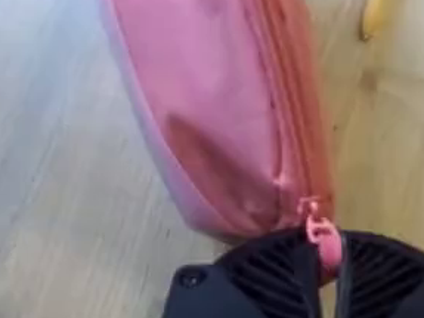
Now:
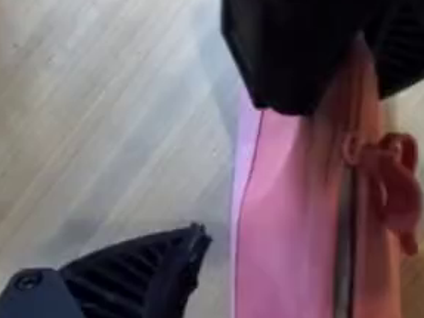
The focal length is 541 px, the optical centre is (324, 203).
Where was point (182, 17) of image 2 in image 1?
out of view
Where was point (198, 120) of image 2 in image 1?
out of view
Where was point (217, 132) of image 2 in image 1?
out of view
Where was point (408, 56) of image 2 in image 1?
out of view
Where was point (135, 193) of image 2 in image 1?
out of view
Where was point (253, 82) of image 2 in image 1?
out of view
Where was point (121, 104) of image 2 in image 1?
out of view
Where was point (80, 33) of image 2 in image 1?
out of view
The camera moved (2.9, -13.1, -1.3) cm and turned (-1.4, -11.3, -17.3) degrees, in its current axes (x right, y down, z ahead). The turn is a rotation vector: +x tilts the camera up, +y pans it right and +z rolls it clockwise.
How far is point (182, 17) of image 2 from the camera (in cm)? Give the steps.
Same point in image 1: out of view, so can't triangulate
Estimated depth ≈ 28.5 cm
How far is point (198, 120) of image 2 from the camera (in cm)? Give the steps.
Same point in image 1: out of view, so can't triangulate
Estimated depth ≈ 28.7 cm
